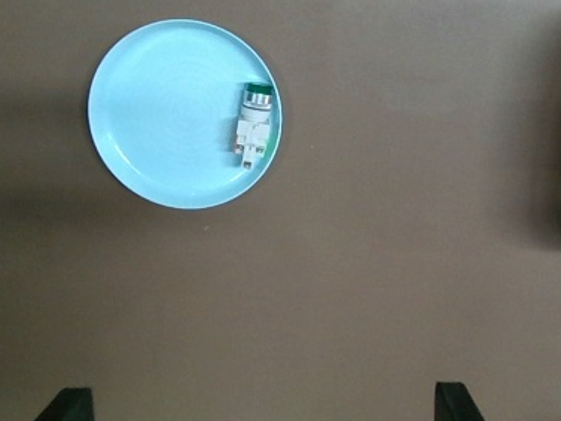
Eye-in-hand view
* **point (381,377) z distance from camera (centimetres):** 67.8
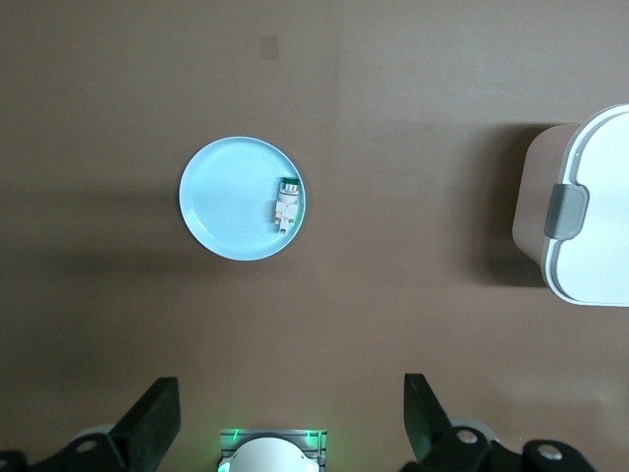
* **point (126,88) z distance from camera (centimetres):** 52.8
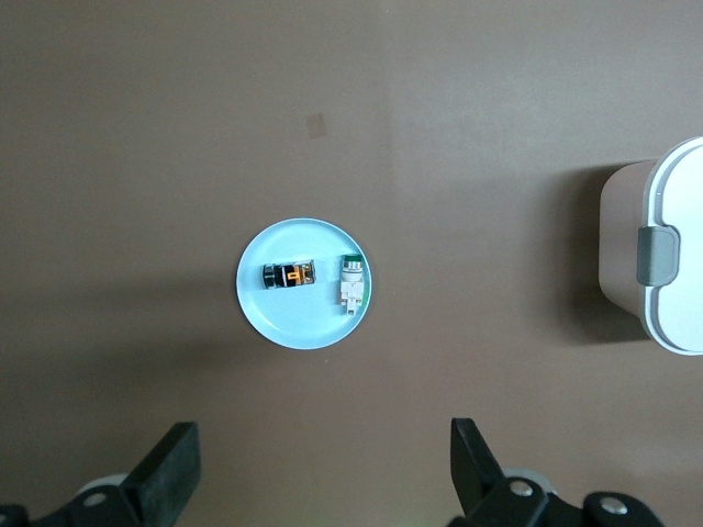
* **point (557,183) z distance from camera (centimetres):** 58.4
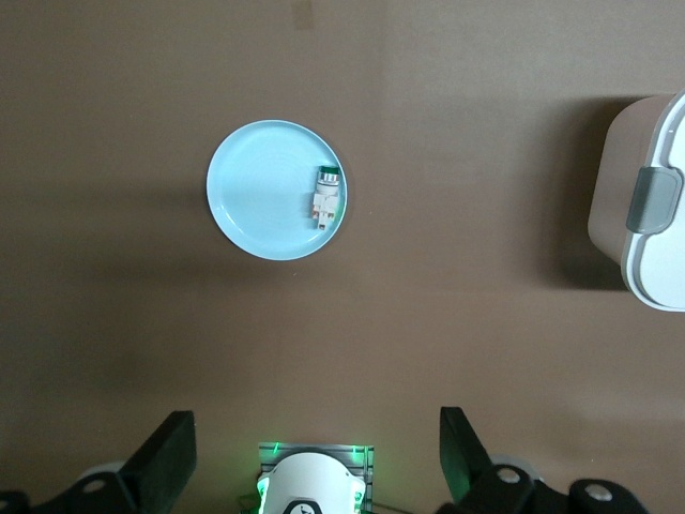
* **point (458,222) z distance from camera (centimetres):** 56.7
